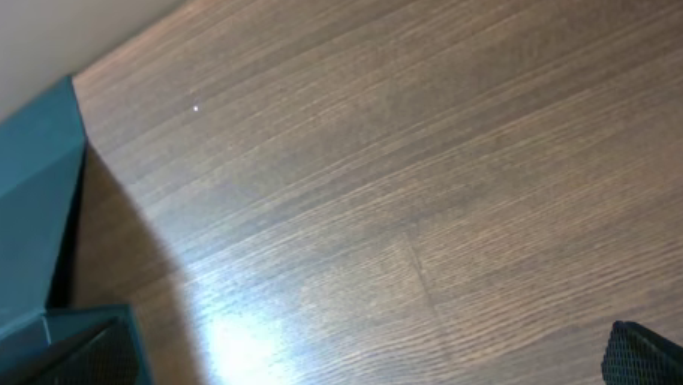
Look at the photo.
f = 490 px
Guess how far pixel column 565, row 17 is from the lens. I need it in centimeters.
Around 33.0 centimeters
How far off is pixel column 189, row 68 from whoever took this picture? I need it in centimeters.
Around 44.6 centimeters
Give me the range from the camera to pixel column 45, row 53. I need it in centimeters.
Around 46.5 centimeters
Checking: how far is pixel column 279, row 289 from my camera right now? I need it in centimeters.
Around 38.7 centimeters
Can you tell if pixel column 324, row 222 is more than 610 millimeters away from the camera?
No
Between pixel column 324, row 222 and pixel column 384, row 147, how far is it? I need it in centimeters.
Around 7.4 centimeters
